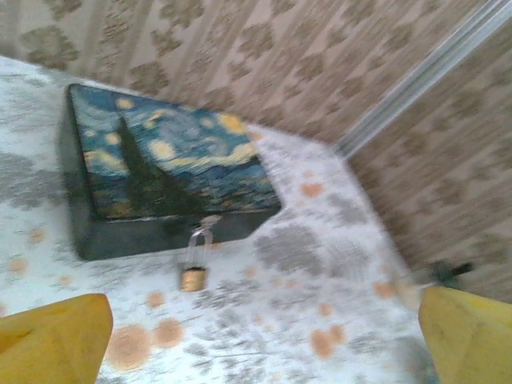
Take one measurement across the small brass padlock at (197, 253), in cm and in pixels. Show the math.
True size ≈ 7.8 cm
Opposite edges: (190, 291), (203, 226)
Apparent size = √((203 - 190)² + (291 - 226)²) = 66 px
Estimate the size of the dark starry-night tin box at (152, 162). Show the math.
True size ≈ 24.4 cm
Opposite edges: (64, 175), (253, 148)
Apparent size = √((253 - 64)² + (175 - 148)²) = 191 px
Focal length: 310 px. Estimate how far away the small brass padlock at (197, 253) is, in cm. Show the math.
Depth = focal length · true size / apparent size = 310 · 7.8 / 66 = 36.6 cm
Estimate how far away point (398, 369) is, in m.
0.49
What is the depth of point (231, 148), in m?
0.44
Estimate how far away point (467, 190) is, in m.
0.66
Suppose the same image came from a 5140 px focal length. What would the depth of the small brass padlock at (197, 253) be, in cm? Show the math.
Depth = focal length · true size / apparent size = 5140 · 7.8 / 66 = 607.5 cm
